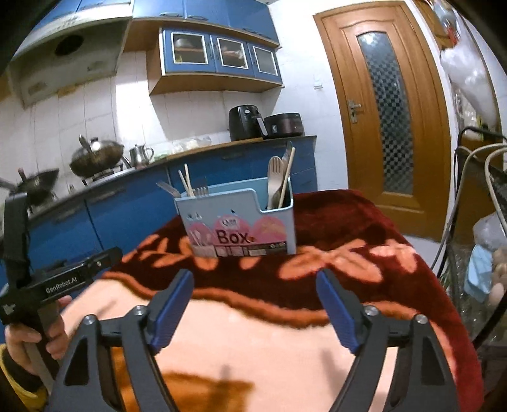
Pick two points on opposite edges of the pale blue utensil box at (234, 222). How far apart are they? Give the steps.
Real span ≈ 12.8 cm
Edges: (232, 182), (237, 256)
Apparent span = √((237 − 232)² + (256 − 182)²) = 74 px
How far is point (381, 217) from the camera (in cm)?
33.1
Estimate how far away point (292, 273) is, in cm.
25.0
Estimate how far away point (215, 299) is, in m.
0.227
